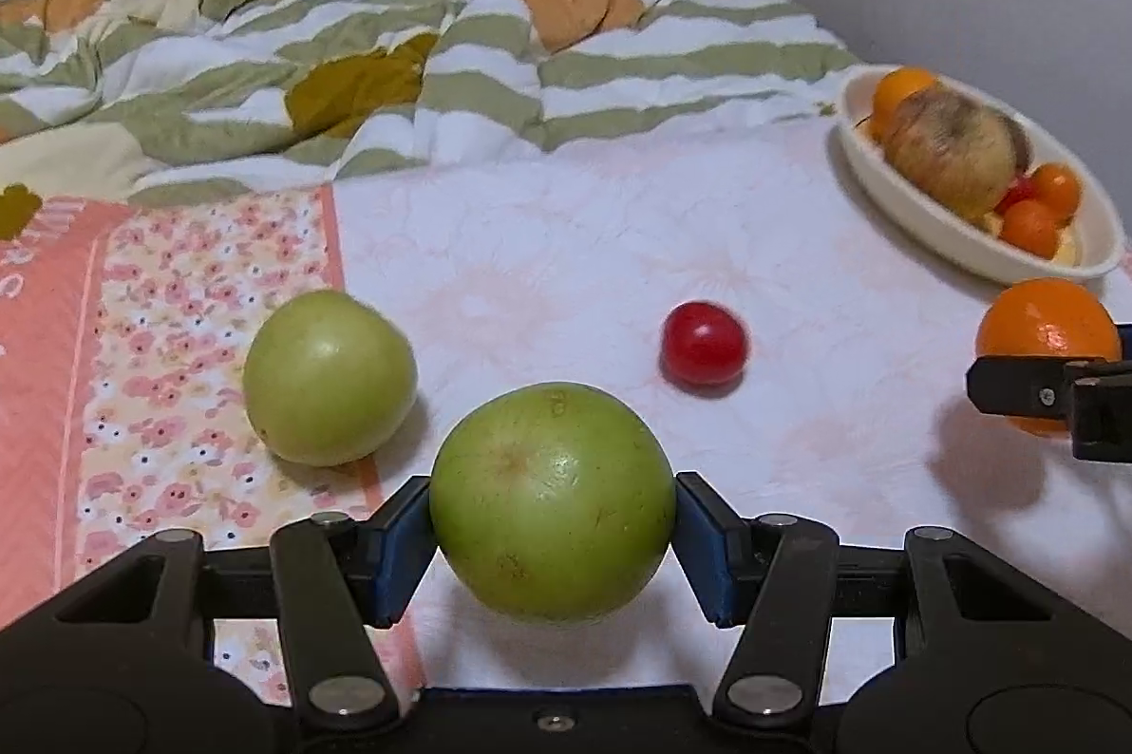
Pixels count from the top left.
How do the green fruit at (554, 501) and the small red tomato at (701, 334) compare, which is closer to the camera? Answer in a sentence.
In the comparison between the green fruit at (554, 501) and the small red tomato at (701, 334), the closer to the camera is the green fruit.
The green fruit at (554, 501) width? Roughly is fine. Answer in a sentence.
To grasp the green fruit at (554, 501), the gripper must open about 5 cm.
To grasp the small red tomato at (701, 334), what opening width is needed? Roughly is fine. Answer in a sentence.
The span of the small red tomato at (701, 334) from edge to edge is 3 cm.
